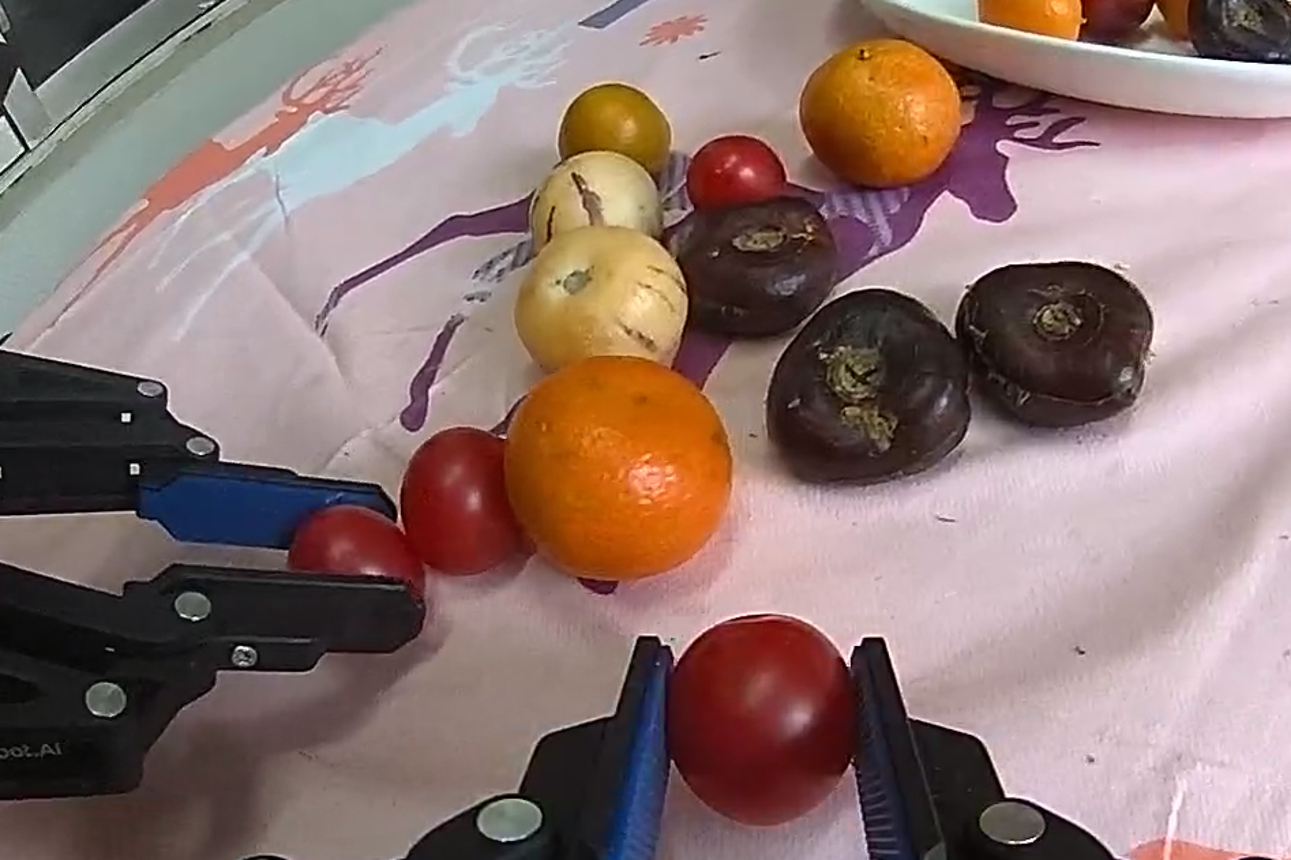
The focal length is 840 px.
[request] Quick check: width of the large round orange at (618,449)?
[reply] 43mm.
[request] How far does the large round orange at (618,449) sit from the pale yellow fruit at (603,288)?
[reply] 57mm.
